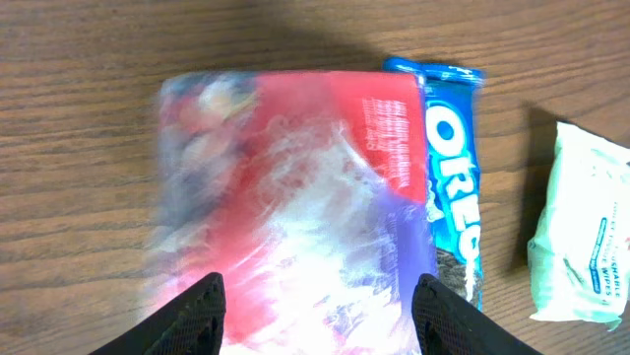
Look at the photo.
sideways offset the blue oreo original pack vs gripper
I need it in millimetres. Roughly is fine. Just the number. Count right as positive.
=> 87
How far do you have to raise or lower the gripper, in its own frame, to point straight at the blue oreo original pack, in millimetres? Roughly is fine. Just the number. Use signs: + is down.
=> -38
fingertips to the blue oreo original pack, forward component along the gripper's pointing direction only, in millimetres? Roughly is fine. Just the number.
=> 137
